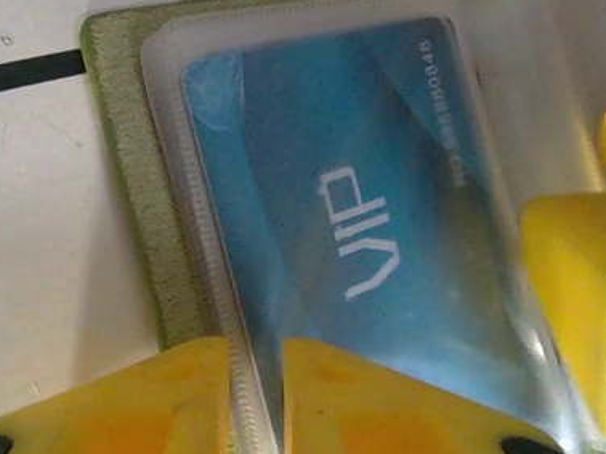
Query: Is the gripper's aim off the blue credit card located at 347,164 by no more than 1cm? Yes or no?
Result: No
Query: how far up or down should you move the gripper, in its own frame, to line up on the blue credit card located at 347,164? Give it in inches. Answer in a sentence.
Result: The TCP, moving up or down in the gripper's own frame to center on the blue credit card located at 347,164, needs to go 1in up.
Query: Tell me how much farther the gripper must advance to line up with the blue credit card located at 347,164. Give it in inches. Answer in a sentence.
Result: In the pointing direction, the distance still to close between the jaws and the blue credit card located at 347,164 is 1in.
